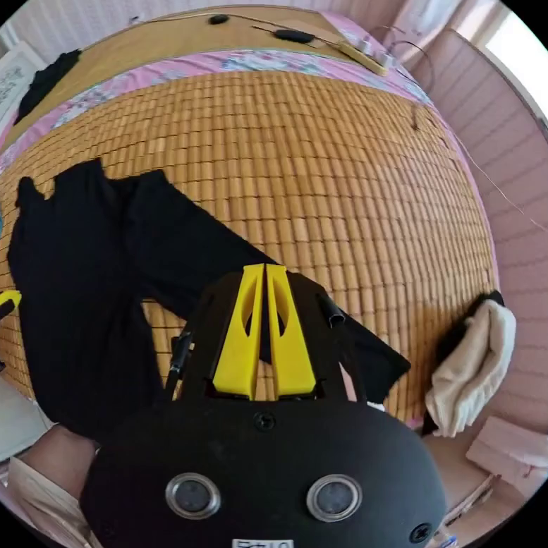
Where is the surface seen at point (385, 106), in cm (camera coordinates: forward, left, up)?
(41.2, -34.8, 50.0)

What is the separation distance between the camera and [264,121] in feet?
1.165

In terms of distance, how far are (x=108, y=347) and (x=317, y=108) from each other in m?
0.704

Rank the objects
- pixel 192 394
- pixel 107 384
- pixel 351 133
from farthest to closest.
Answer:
1. pixel 351 133
2. pixel 107 384
3. pixel 192 394

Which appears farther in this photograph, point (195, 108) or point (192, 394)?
point (195, 108)

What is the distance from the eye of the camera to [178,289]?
31.1 cm

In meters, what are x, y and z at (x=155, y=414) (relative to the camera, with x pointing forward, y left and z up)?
(0.043, 0.034, -0.042)

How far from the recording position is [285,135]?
358mm

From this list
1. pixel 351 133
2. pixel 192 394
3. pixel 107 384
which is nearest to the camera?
pixel 192 394

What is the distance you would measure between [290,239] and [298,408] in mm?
303

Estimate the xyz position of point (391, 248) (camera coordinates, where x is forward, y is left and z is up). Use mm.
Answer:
(360, -238, 49)

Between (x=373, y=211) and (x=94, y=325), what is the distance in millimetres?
608

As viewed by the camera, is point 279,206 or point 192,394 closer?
point 192,394

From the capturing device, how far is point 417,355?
1.144 feet

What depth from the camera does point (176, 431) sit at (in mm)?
40

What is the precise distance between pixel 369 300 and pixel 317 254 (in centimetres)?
13.1

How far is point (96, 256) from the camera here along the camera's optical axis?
29.9 cm

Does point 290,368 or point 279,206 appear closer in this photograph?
point 290,368

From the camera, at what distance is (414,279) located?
36.1 cm

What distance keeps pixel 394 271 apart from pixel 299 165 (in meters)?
0.283

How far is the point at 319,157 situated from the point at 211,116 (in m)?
0.262

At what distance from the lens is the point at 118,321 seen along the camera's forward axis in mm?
295

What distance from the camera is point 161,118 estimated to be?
1.099 ft
